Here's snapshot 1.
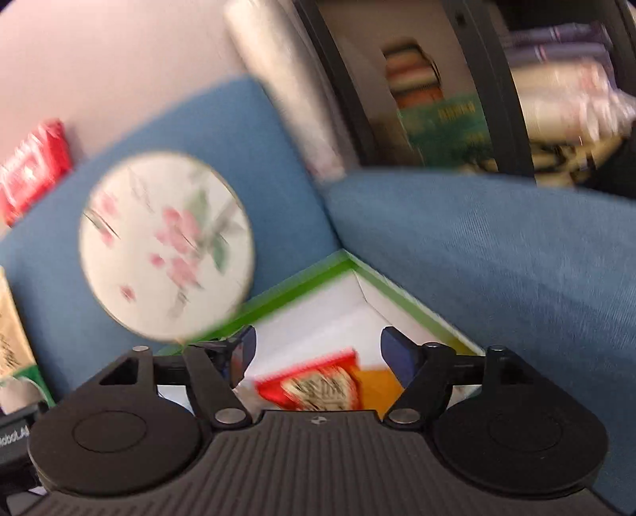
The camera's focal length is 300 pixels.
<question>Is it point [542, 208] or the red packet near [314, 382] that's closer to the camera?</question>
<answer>point [542, 208]</answer>
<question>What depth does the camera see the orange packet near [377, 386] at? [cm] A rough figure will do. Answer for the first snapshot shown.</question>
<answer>19 cm</answer>
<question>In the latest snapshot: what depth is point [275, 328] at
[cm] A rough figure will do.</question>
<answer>31 cm</answer>
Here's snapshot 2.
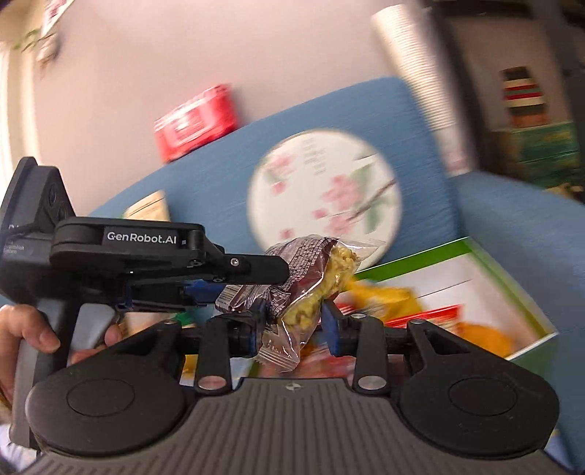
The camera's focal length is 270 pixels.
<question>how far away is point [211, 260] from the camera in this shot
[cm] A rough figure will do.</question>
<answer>13 cm</answer>
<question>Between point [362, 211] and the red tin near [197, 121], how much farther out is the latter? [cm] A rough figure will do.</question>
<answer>10 cm</answer>
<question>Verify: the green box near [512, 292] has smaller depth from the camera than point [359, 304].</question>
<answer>yes</answer>
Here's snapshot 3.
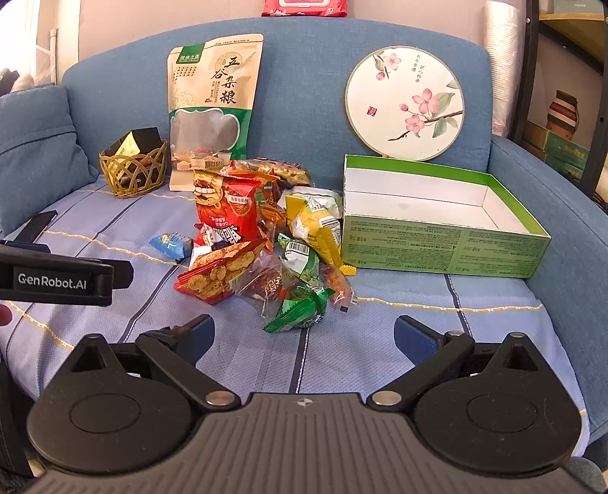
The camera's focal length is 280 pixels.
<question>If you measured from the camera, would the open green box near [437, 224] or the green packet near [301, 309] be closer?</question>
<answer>the green packet</answer>
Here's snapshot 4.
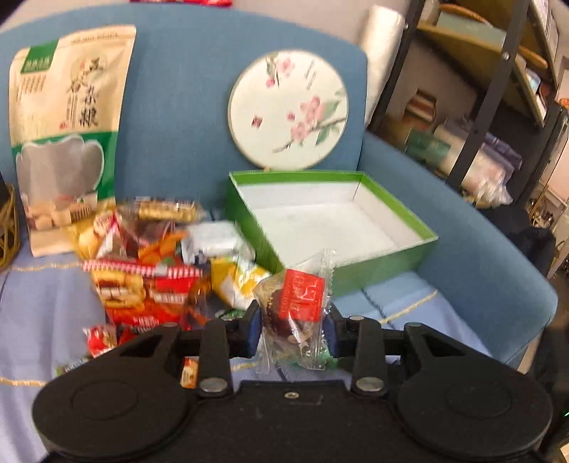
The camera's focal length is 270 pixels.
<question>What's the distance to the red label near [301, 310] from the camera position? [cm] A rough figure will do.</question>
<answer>13 cm</answer>
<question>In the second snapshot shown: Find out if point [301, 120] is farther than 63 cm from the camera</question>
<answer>no</answer>
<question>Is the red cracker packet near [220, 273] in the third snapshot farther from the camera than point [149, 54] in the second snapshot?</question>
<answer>no</answer>
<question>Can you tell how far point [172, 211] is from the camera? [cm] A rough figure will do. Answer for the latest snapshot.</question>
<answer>28 cm</answer>
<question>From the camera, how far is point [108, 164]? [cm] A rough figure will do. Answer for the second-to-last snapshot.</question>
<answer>39 cm</answer>
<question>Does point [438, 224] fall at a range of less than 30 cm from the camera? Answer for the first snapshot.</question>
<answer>yes</answer>
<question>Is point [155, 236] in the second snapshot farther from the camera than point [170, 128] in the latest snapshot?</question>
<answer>no</answer>
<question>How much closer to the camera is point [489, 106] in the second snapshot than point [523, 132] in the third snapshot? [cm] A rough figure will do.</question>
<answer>11 cm</answer>
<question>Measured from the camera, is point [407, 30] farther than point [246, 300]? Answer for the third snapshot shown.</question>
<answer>yes</answer>
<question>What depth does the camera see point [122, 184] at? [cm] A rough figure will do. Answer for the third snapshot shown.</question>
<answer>43 cm</answer>
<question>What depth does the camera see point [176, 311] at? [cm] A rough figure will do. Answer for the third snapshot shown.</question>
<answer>24 cm</answer>
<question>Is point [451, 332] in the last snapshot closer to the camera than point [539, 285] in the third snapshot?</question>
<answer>no</answer>
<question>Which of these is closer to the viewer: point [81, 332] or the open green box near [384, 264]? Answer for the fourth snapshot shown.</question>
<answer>point [81, 332]</answer>
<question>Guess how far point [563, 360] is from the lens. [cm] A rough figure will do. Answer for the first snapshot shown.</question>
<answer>8 cm</answer>
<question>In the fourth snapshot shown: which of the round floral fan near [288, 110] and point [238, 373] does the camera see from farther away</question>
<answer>the round floral fan near [288, 110]</answer>
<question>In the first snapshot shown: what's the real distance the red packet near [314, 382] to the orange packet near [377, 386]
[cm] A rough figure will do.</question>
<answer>4 cm</answer>
